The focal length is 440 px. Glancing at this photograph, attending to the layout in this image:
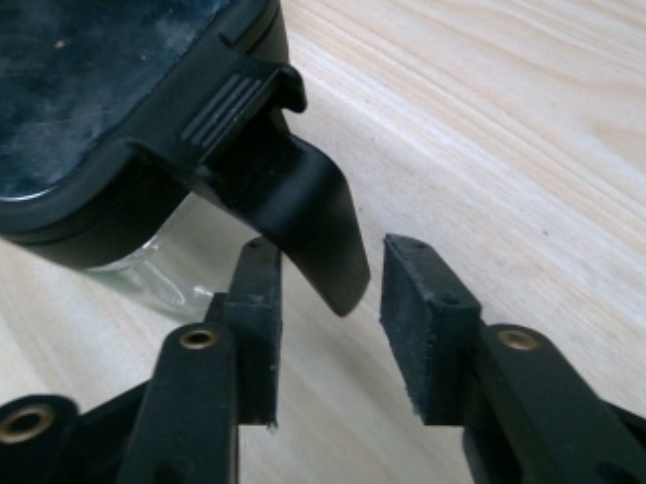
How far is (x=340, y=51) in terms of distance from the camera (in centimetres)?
18.6

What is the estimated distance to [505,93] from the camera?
170mm

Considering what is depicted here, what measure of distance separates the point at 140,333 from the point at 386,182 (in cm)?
10.2

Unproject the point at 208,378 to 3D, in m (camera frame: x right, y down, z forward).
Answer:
(-0.016, 0.019, 0.060)

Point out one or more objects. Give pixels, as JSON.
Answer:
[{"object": "lid", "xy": [51, 91]}]

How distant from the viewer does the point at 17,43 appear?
0.284 ft

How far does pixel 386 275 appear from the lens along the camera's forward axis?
10.3cm

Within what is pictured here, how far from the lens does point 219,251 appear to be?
15.5cm

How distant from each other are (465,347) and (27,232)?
7.6 cm

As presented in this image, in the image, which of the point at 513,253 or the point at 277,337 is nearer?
the point at 277,337

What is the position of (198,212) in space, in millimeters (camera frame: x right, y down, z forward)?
(-46, -11, 161)

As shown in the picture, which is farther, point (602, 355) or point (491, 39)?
point (491, 39)

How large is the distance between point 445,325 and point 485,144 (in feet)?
0.36

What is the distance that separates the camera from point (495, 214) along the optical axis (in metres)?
0.15

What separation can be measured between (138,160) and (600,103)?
164mm

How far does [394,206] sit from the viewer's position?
0.16m

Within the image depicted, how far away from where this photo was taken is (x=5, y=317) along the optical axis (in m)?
0.15
